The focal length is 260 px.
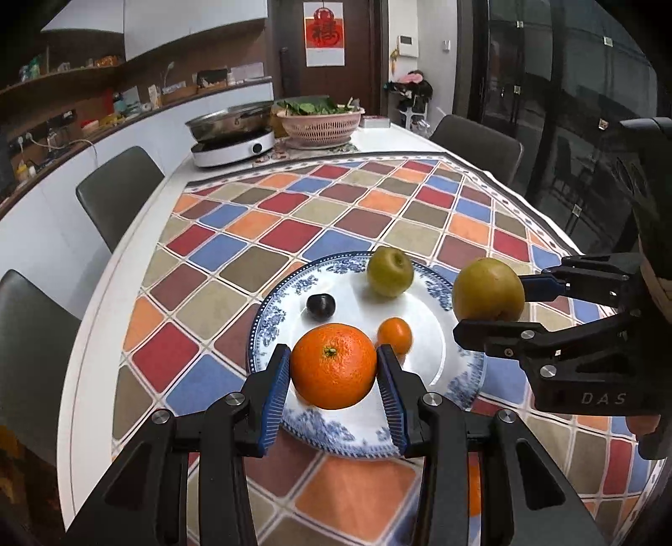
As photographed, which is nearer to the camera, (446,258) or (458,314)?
(458,314)

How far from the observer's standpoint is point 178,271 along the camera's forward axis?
31.0cm

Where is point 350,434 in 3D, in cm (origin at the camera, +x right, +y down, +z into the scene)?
(1.3, 10.8, 16.5)

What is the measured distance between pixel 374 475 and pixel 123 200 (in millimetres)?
856

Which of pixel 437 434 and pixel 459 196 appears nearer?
pixel 437 434

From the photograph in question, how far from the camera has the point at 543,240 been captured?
0.34 meters

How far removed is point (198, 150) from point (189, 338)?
56.9 cm

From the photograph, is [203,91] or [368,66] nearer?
[203,91]

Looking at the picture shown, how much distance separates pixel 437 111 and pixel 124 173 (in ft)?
6.73

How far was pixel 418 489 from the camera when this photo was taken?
138 millimetres

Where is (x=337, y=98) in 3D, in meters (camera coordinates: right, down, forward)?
(0.042, -1.630, 1.830)

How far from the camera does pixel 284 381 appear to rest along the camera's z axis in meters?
0.10

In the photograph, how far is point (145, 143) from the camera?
121.5cm

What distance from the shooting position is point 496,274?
121mm

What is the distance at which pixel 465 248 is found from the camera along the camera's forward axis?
32.3cm

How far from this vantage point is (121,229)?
0.53m

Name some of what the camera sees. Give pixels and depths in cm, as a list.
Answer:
- pan (231, 134): 54.2 cm
- blue-and-white plate (437, 294): 25.5 cm

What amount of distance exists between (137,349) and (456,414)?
0.992 ft
